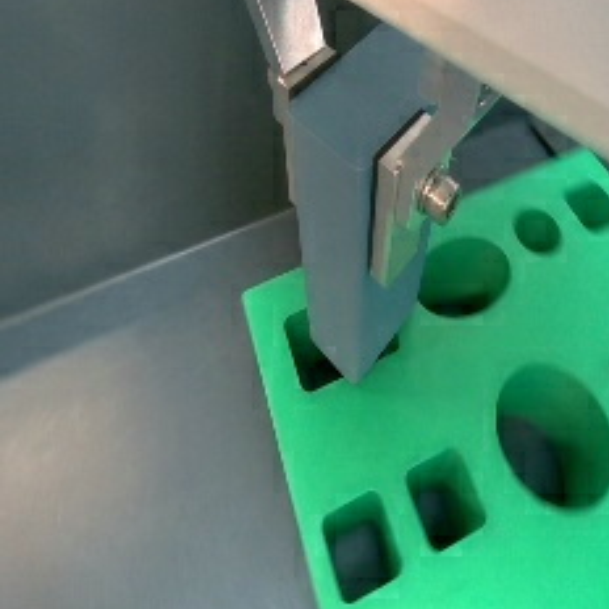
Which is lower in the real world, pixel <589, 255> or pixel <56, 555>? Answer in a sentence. Pixel <56, 555> is lower.
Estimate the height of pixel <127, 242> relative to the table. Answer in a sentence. It's 0.6 inches up.
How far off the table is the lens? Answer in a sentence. It's 9.0 inches up.
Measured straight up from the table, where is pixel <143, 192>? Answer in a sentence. Its height is 1.5 inches.
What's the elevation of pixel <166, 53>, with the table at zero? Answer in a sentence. Its height is 3.7 inches.
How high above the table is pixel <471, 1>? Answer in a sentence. Its height is 7.5 inches.
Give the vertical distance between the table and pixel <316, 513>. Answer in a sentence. It's 1.9 inches up.
